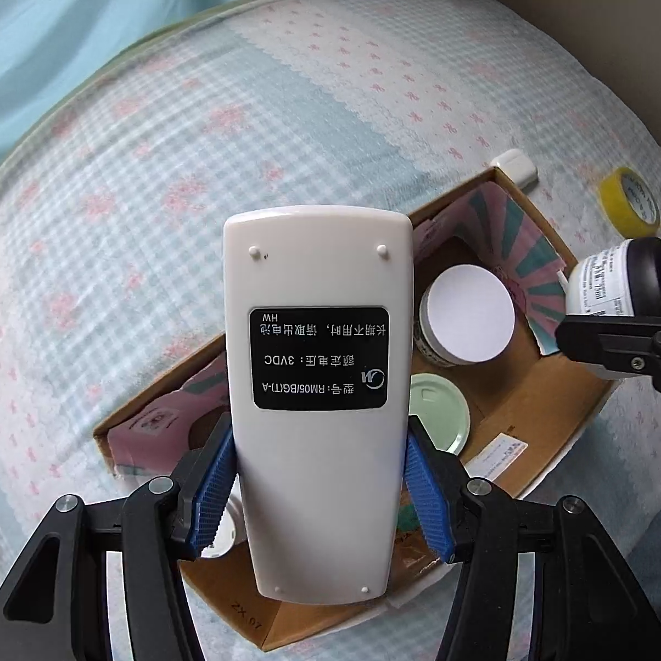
> For a 0.02 metres opening, is the white remote narrow enough? Format: JSON
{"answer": false}
> Between the checked bedspread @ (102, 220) and the pale green lid, which is nearer the lens? Format: JSON
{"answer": "pale green lid"}
> What's the z-distance of the white-lidded tub from the camera (m)? Format: JSON
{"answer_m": 0.213}
